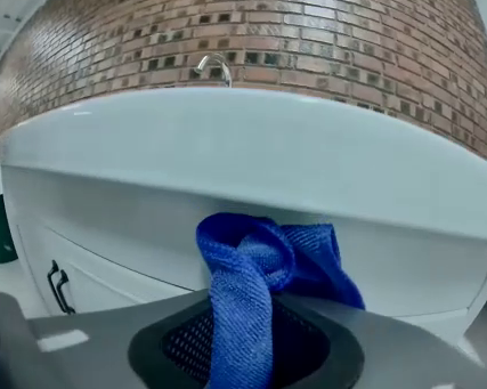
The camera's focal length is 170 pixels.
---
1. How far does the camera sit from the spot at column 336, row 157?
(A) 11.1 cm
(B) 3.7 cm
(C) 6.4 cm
C
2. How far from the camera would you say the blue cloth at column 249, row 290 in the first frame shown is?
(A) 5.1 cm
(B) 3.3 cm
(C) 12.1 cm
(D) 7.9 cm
D
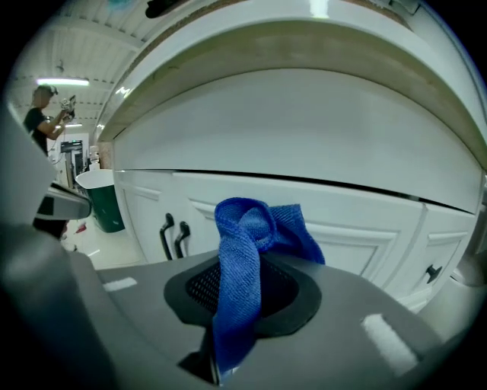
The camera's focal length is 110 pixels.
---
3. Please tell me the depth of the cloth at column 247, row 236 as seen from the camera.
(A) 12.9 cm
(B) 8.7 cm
B
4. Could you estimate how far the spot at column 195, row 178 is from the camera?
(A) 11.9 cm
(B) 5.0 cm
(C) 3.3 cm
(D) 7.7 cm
A
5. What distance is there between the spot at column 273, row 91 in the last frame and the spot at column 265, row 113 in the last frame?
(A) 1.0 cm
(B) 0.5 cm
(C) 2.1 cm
C
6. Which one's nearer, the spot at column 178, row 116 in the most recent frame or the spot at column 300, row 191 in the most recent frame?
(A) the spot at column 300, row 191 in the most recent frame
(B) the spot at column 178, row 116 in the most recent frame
A
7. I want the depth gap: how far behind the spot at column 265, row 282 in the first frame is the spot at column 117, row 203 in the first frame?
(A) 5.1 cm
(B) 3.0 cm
A
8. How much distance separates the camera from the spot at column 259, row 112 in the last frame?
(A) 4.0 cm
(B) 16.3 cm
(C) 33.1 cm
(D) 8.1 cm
D
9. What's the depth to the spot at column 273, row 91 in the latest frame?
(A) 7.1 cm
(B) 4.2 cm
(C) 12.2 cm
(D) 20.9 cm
A
